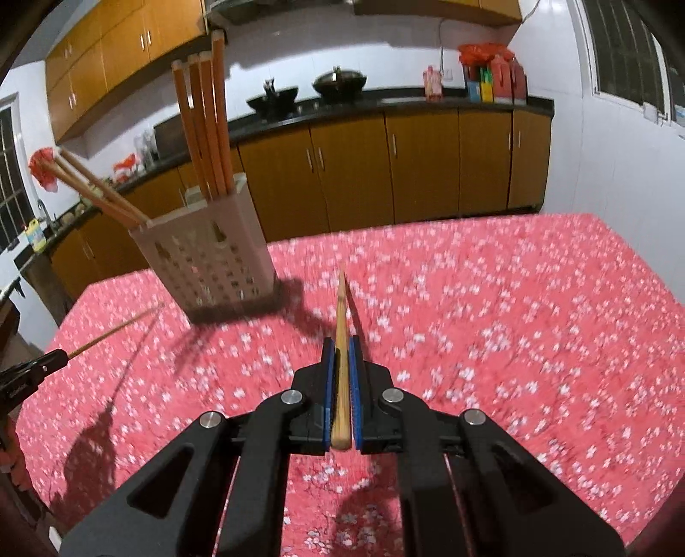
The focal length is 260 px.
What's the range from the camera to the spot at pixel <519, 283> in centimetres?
26.2
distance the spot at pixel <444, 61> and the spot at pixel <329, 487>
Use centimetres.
217.9
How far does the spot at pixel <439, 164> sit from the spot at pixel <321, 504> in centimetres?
149.3
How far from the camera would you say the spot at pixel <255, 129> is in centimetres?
113.3
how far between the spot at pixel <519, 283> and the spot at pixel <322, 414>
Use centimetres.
28.9
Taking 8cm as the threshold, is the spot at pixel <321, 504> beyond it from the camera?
yes
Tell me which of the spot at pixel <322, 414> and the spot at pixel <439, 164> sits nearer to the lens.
spot at pixel <322, 414>
